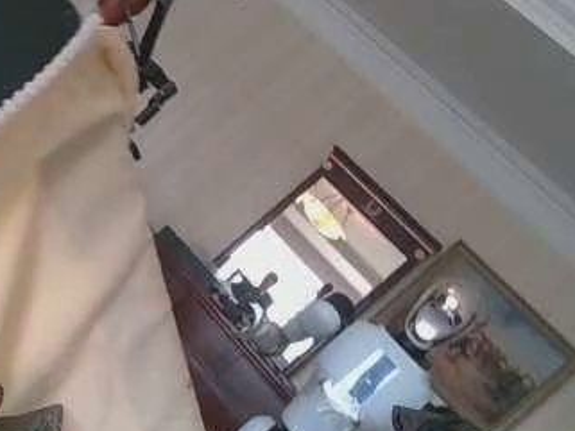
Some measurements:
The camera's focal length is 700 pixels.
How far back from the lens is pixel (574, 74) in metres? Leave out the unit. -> 2.89
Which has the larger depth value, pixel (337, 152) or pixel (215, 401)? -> pixel (337, 152)
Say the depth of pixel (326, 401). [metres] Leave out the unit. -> 1.84
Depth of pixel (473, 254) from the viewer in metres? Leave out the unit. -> 3.56
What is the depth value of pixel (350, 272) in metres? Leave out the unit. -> 3.53
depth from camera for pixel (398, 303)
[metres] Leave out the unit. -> 3.49
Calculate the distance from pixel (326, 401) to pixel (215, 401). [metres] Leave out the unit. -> 1.25
